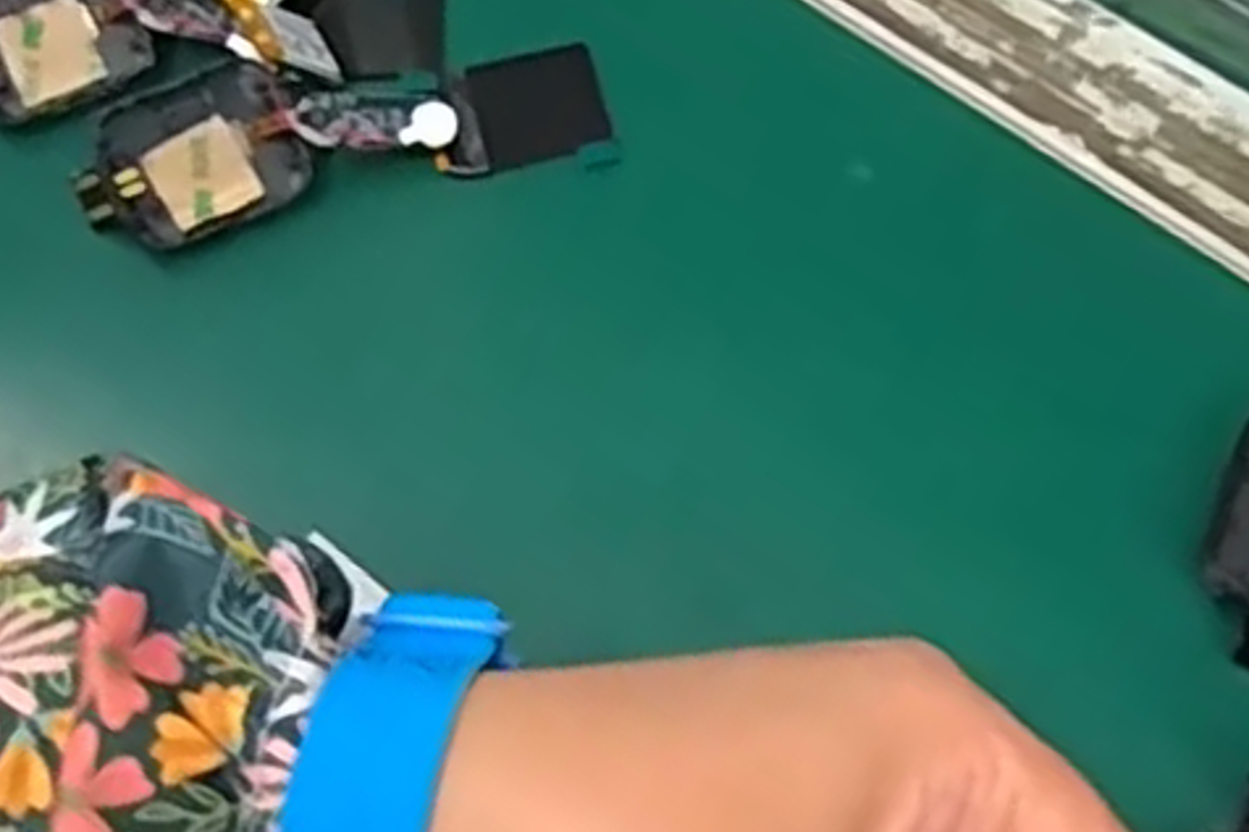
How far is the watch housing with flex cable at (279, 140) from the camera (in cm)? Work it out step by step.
Opposite edges: (73, 186), (594, 63)
Actual size ≈ 11.6 cm
Apparent size = sqrt((594 - 73)^2 + (186 - 63)^2) = 535 px
Focal length ≈ 1560 px
Distance from the camera = focal length * actual size / apparent size = 1560 * 11.6 / 535 = 33.8 cm
